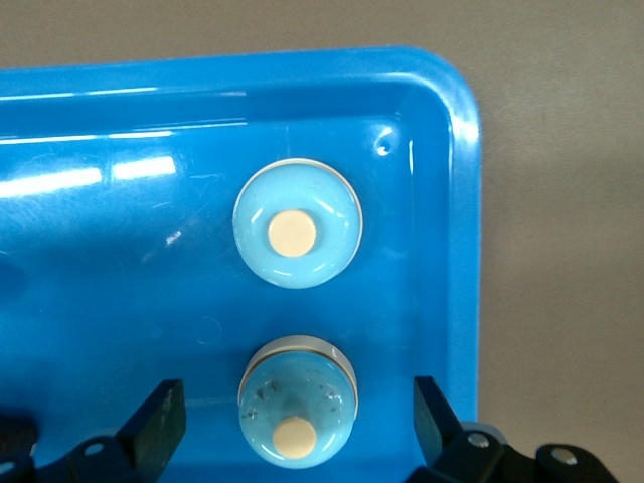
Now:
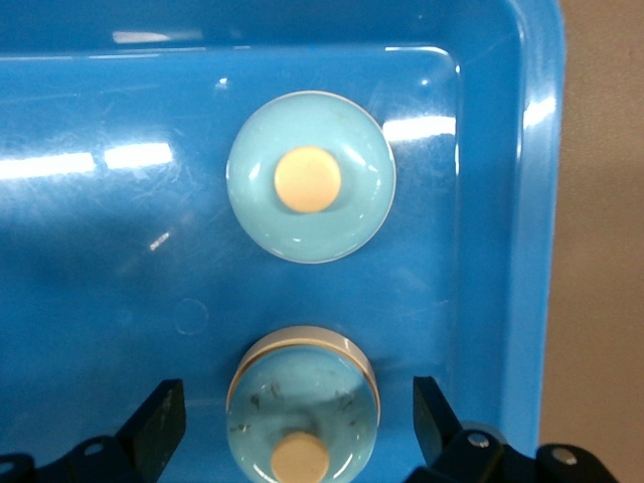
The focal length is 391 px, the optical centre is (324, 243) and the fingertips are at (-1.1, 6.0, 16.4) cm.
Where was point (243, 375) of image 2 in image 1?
[250, 375]
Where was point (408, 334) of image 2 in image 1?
[377, 339]
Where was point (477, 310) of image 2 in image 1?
[427, 320]
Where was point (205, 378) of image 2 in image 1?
[221, 377]
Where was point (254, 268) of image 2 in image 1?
[256, 290]
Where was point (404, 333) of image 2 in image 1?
[374, 338]
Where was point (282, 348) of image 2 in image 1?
[279, 353]
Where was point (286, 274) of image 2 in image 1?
[281, 295]
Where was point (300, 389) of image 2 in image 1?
[293, 384]
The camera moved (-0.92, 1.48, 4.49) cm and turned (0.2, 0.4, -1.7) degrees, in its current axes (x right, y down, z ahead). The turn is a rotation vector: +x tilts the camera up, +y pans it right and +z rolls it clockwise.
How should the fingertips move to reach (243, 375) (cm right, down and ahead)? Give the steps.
Match in image 1: (250, 375)
Lens distortion: small
Corrected for the turn = (250, 375) rotated by (-0.2, -0.4, 1.7) degrees = (243, 374)
Parallax in y = 374 - 375 = -1 px, too small to triangulate
Estimated depth ~ 14.8 cm
Right of the camera = (x - centre x) * depth / focal length = (243 - 324) * 14.8 / 391 = -3.1 cm
Down from the camera = (y - centre y) * depth / focal length = (375 - 243) * 14.8 / 391 = 5.0 cm
From the fingertips = (right, down, depth) - fingertips = (-3.1, 5.0, 14.8) - (-1.1, 6.0, 16.4) = (-2.0, -1.0, -1.6) cm
Would closing now pinch that exact spot? maybe
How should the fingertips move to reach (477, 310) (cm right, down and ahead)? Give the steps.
Match in image 1: (427, 320)
Lens distortion: small
Corrected for the turn = (427, 320) rotated by (-0.2, -0.4, 1.7) degrees = (422, 324)
Parallax in x = 422 - 477 = -55 px
Pixels from centre = 422 - 324 = 98 px
Depth = (focal length * move right - pixels from centre * move ahead) / parallax = (391 * (-0.92) - 98 * 4.49) / (-55) = (-359.72 - 440.02) / (-55) = -799.74 / (-55) = 14.5 cm
Right of the camera = (x - centre x) * depth / focal length = (477 - 324) * 14.5 / 391 = 5.7 cm
Down from the camera = (y - centre y) * depth / focal length = (310 - 243) * 14.5 / 391 = 2.5 cm
From the fingertips = (right, down, depth) - fingertips = (5.7, 2.5, 14.5) - (-1.1, 6.0, 16.4) = (6.8, -3.5, -1.9) cm
Would closing now pinch that exact spot? no
